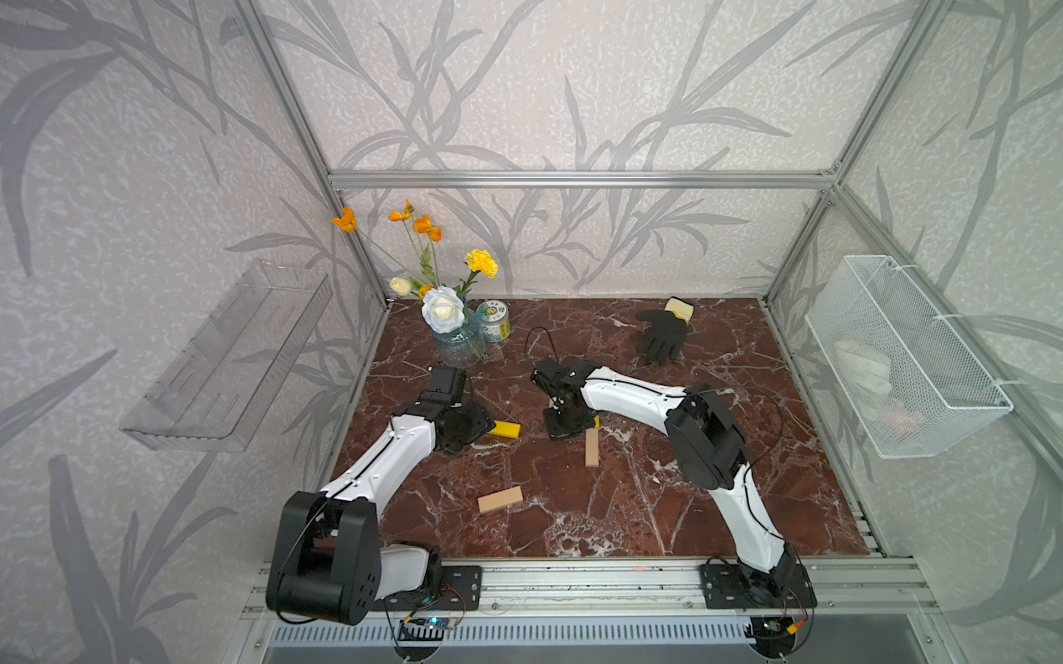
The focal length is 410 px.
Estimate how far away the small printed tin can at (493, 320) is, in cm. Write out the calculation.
Actual span ≈ 12.3 cm
Edges: (493, 298), (493, 343)
Apparent span = 343 - 298 = 45 px
Distance from the camera = focal length * actual span / apparent span = 410 * 12.3 / 45 = 112.1 cm
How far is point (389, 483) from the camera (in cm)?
50.2
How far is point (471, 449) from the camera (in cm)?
93.0
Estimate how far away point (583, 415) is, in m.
0.815
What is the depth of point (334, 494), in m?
0.446
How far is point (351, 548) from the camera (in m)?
0.417
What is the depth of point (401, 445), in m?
0.547
